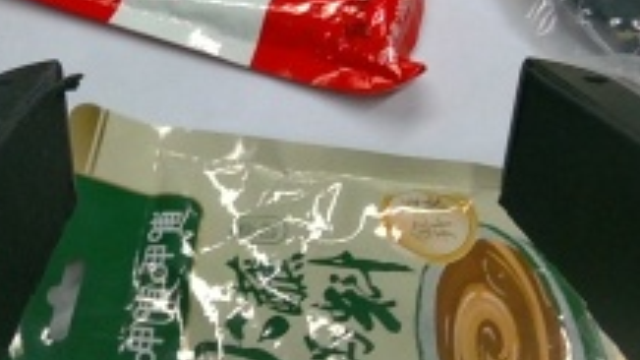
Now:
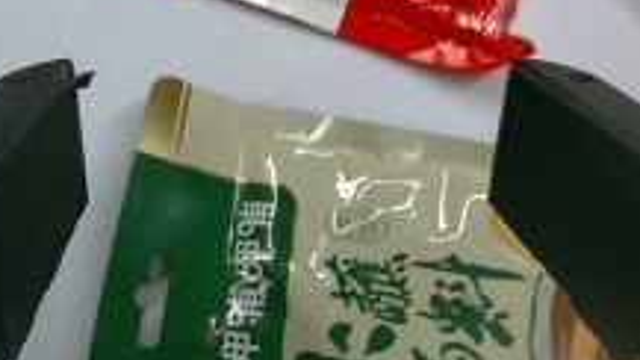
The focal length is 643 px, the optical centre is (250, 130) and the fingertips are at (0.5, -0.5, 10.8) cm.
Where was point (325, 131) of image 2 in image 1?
[233, 149]
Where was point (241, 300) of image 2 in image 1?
[147, 298]
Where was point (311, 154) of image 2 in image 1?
[218, 169]
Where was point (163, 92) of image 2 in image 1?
[82, 118]
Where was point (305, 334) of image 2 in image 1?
[205, 327]
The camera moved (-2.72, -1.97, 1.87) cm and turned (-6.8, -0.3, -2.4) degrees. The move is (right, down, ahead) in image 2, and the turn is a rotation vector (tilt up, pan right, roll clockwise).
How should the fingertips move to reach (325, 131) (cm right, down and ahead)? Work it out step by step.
Same point in image 1: (233, 149)
Lens distortion: small
Corrected for the turn = (233, 149) rotated by (6.8, 0.3, 2.4) degrees = (237, 72)
Shift in x = 237 - 325 = -88 px
Pixels from centre = 237 - 250 = -13 px
Depth = (focal length * move right - pixels from centre * move ahead) / shift = (643 * (-2.72) - (-13) * 1.87) / (-88) = (-1748.96 - (-24.31)) / (-88) = -1724.65 / (-88) = 19.6 cm
Right of the camera = (x - centre x) * depth / focal length = (325 - 250) * 19.6 / 643 = 2.3 cm
Down from the camera = (y - centre y) * depth / focal length = (131 - 130) * 19.6 / 643 = 0.0 cm
From the fingertips = (right, down, depth) - fingertips = (2.3, 0.0, 19.6) - (0.5, -0.5, 10.8) = (1.8, 0.5, 8.8) cm
Would closing now pinch that exact spot? no
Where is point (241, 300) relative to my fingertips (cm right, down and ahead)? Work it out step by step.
Same point in image 1: (147, 298)
Lens distortion: small
Corrected for the turn = (147, 298) rotated by (6.8, 0.3, 2.4) degrees = (148, 214)
Shift in x = 148 - 241 = -93 px
Pixels from centre = 148 - 250 = -102 px
Depth = (focal length * move right - pixels from centre * move ahead) / shift = (643 * (-2.72) - (-102) * 1.87) / (-93) = (-1748.96 - (-190.74)) / (-93) = -1558.22 / (-93) = 16.8 cm
Right of the camera = (x - centre x) * depth / focal length = (241 - 250) * 16.8 / 643 = -0.2 cm
Down from the camera = (y - centre y) * depth / focal length = (300 - 130) * 16.8 / 643 = 4.4 cm
From the fingertips = (right, down, depth) - fingertips = (-0.2, 4.4, 16.8) - (0.5, -0.5, 10.8) = (-0.7, 4.9, 6.0) cm
Would closing now pinch that exact spot? no
